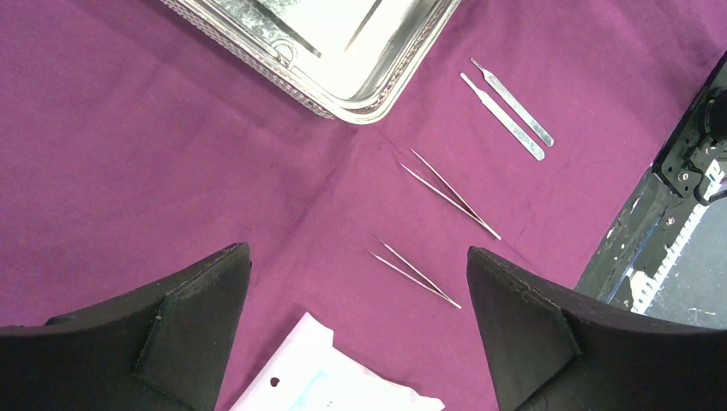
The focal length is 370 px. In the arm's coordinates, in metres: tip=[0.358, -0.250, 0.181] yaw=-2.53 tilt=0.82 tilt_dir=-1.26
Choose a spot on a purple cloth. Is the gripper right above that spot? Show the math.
Purple cloth: at (167, 162)
Spot straight below the gripper: (299, 211)
Offset right in the image ≈ -0.096 m
Offset up in the image ≈ 0.039 m
Image right, in the arm's axes = (cos(yaw), sin(yaw)) = (cos(-2.53), sin(-2.53)) = (-0.819, -0.574)
Image up, in the arm's axes = (-sin(yaw), cos(yaw)) = (0.574, -0.819)
Move = offset right · image right + offset up · image up = -0.096 · (-0.819, -0.574) + 0.039 · (0.574, -0.819) = (0.101, 0.023) m
Target = tip + move = (0.358, -0.250) + (0.101, 0.023) = (0.459, -0.227) m
Length of the move = √(0.101² + 0.023²) = 0.104 m
Lined up (within 0.02 m)? 0.104 ≥ 0.02, so no
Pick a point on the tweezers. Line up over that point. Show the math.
Tweezers: at (463, 205)
Spot straight below the gripper: (299, 211)
Offset right in the image ≈ 0.154 m
Offset up in the image ≈ 0.000 m
Image right, in the arm's axes = (cos(yaw), sin(yaw)) = (cos(-2.53), sin(-2.53)) = (-0.819, -0.574)
Image up, in the arm's axes = (-sin(yaw), cos(yaw)) = (0.574, -0.819)
Move = offset right · image right + offset up · image up = 0.154 · (-0.819, -0.574) + 0.000 · (0.574, -0.819) = (-0.126, -0.088) m
Target = tip + move = (0.358, -0.250) + (-0.126, -0.088) = (0.232, -0.338) m
Length of the move = √((-0.126)² + (-0.088)²) = 0.154 m
Lined up already (within 0.02 m)? 0.154 ≥ 0.02, so no
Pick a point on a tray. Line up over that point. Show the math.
Tray: at (339, 50)
Spot straight below the gripper: (299, 211)
Offset right in the image ≈ 0.032 m
Offset up in the image ≈ 0.127 m
Image right, in the arm's axes = (cos(yaw), sin(yaw)) = (cos(-2.53), sin(-2.53)) = (-0.819, -0.574)
Image up, in the arm's axes = (-sin(yaw), cos(yaw)) = (0.574, -0.819)
Move = offset right · image right + offset up · image up = 0.032 · (-0.819, -0.574) + 0.127 · (0.574, -0.819) = (0.047, -0.122) m
Target = tip + move = (0.358, -0.250) + (0.047, -0.122) = (0.405, -0.372) m
Length of the move = √(0.047² + (-0.122)²) = 0.131 m
Lined up already (within 0.02 m)? 0.131 ≥ 0.02, so no
